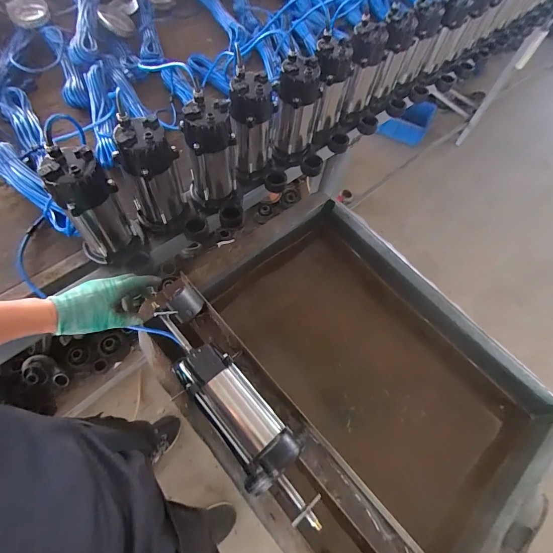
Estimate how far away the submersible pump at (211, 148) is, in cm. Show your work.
Endpoints: (203, 92), (222, 226)
Real size ~ 27.8 cm
Size in the image = sqrt((222 - 203)**2 + (226 - 92)**2) = 135 px
Focal length ~ 330 px
Depth = focal length * real size / size in the image = 330 * 27.8 / 135 = 68.0 cm
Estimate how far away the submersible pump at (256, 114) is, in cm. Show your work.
Endpoints: (239, 49), (239, 180)
Real size ~ 29.5 cm
Size in the image = 180 - 49 = 131 px
Depth = focal length * real size / size in the image = 330 * 29.5 / 131 = 74.3 cm
